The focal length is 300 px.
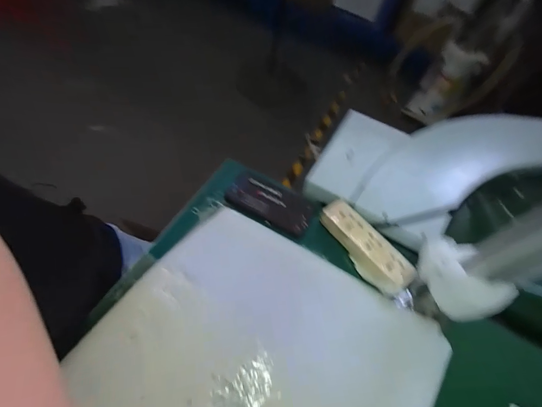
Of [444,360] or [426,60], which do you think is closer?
[444,360]

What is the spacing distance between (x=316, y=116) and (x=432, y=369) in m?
2.03

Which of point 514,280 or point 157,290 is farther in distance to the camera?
point 157,290

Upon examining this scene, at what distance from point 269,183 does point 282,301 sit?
0.23 metres

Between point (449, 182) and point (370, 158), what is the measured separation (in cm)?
19.2

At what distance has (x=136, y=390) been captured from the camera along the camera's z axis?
1.222 feet

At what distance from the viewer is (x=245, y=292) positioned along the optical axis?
453mm

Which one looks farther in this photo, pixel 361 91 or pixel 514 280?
pixel 361 91

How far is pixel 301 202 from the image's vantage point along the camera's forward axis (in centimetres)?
54.9

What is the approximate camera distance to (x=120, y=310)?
41.7cm

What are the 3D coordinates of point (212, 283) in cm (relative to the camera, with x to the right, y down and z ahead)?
(-8.7, 11.9, 45.4)

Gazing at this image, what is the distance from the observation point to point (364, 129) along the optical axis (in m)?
0.66

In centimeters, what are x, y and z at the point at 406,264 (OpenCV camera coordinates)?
(21.6, 9.7, 48.6)

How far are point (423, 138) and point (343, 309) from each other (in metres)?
0.43

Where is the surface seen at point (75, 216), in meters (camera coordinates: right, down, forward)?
(-0.332, 0.022, 0.517)

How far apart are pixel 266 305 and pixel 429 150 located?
491mm

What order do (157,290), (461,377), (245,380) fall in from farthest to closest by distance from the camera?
1. (461,377)
2. (157,290)
3. (245,380)

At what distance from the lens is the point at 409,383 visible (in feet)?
1.30

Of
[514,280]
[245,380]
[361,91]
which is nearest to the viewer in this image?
[514,280]

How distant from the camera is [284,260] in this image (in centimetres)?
46.8

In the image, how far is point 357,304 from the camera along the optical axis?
448 millimetres

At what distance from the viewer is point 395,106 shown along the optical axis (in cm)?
207.0

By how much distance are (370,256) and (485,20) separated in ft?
5.62
